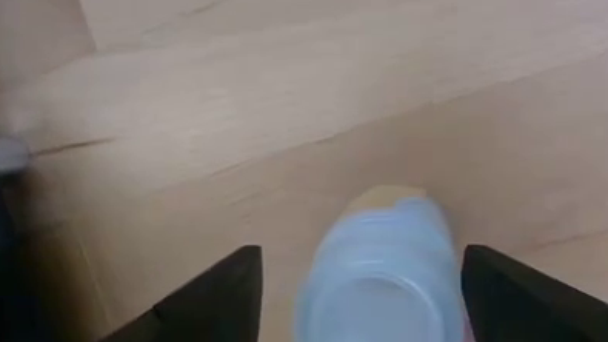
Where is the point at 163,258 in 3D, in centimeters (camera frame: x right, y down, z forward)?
(-4.7, 2.9, 16.8)

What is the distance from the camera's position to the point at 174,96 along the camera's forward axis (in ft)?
0.522

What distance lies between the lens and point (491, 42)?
136 mm

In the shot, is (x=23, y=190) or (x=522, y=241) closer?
(x=522, y=241)

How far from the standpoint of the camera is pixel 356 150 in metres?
0.148

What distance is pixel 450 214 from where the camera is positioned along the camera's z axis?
0.475 feet

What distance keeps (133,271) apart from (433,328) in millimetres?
117

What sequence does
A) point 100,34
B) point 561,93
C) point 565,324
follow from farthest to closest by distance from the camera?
point 100,34, point 561,93, point 565,324

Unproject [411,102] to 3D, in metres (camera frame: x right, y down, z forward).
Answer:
(0.031, -0.020, 0.143)

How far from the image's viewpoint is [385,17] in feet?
0.463

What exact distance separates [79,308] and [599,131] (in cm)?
17.8

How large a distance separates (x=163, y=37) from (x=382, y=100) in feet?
0.233

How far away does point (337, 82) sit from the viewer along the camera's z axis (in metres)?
0.147

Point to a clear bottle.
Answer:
(377, 305)

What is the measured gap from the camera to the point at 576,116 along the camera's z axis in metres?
0.133

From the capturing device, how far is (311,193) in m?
0.153

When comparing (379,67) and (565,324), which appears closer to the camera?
(565,324)
